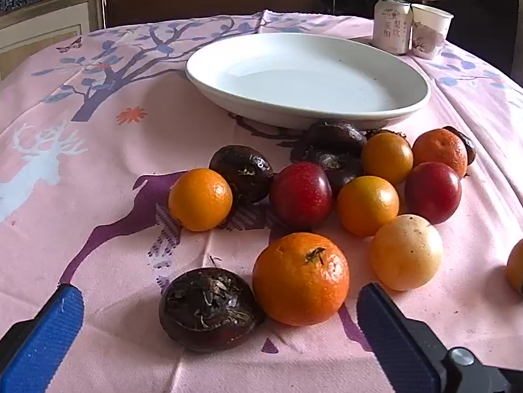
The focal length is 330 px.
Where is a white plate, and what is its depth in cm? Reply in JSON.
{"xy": [292, 81], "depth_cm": 35.3}
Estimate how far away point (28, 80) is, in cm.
44.3
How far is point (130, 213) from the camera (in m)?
0.22
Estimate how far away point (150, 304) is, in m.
0.17
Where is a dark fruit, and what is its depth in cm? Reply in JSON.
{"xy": [207, 310], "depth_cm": 13.5}
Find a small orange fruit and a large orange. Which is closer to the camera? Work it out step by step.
Small orange fruit: pixel (201, 198), depth ≈ 18.8 cm
Large orange: pixel (300, 278), depth ≈ 13.6 cm
Depths: 13.6 < 18.8
Closer: large orange
